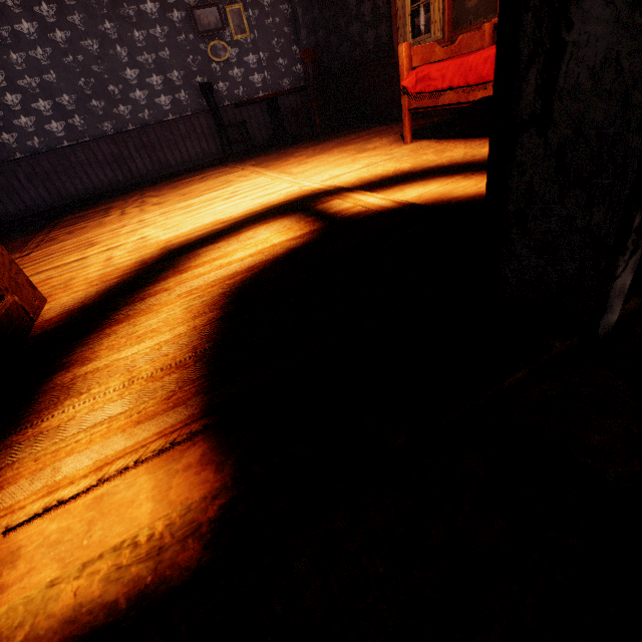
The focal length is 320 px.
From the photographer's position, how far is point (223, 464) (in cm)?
71

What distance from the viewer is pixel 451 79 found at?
8.50 feet

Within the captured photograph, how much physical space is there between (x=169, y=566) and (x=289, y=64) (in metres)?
8.94

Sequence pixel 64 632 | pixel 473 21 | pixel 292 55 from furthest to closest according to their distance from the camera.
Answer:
pixel 292 55, pixel 473 21, pixel 64 632

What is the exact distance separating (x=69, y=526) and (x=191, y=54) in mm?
8229

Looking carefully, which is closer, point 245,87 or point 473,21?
point 473,21

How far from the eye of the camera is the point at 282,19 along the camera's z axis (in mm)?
6680

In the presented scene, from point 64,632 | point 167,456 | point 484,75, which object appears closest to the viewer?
point 64,632

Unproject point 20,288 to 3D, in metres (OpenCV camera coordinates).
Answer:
(-1.41, -0.15, 1.51)

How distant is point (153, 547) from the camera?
55 centimetres

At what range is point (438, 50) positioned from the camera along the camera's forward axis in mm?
3045

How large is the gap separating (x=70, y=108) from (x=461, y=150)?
709 cm

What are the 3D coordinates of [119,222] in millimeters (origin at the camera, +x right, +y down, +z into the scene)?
(-1914, -940, 3055)

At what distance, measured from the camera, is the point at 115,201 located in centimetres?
439

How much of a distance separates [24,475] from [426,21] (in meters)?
25.2

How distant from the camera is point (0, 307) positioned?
4.34 feet

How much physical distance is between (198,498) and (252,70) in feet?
27.9

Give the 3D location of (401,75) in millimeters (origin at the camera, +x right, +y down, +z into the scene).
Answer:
(760, -2307, 3020)

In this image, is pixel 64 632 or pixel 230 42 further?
pixel 230 42

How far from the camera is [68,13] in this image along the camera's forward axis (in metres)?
5.39

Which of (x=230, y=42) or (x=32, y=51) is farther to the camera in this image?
(x=230, y=42)

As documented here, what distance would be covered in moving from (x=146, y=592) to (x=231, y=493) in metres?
0.17

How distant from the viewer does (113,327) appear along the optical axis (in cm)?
130
